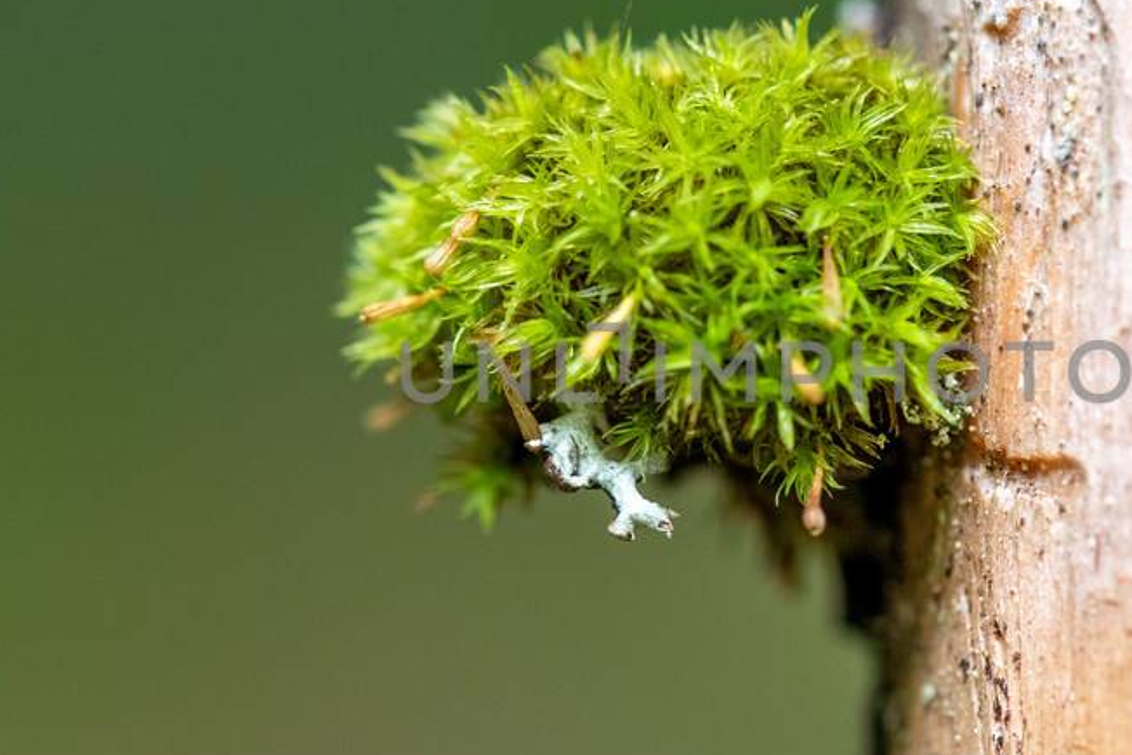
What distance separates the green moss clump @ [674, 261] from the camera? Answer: Approximately 12.8 centimeters.
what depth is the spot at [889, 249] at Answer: Approximately 12.8 centimeters.
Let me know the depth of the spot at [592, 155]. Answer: Approximately 13.0 centimeters.
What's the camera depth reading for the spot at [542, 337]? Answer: Approximately 12.9 centimeters.
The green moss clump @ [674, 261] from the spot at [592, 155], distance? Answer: Approximately 0.7 centimeters.
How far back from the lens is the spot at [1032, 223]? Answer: Approximately 12.6 centimeters.
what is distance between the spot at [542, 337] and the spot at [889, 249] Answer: Approximately 1.7 centimeters.
